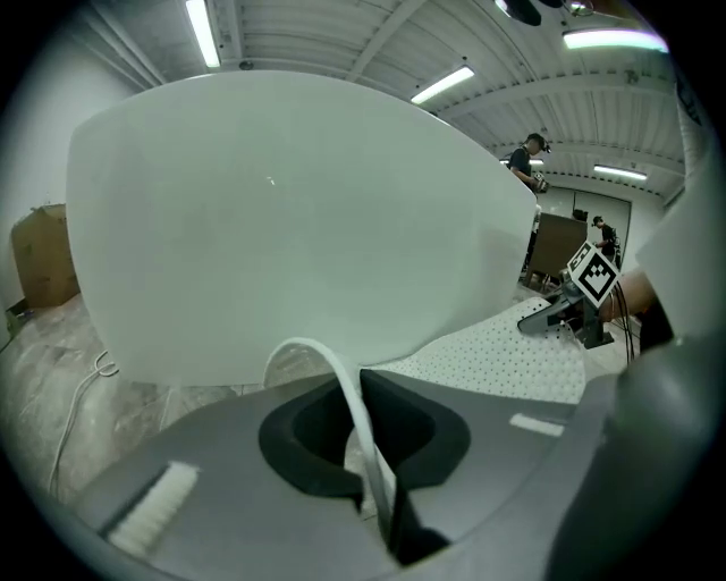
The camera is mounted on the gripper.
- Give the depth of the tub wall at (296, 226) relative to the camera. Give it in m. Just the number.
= 0.290
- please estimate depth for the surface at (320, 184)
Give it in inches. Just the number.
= 10.9
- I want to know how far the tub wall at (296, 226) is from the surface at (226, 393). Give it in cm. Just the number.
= 42.0
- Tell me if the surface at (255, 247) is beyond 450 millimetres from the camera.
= no
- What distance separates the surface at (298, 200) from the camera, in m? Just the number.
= 0.274
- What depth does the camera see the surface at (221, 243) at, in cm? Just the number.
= 24.8
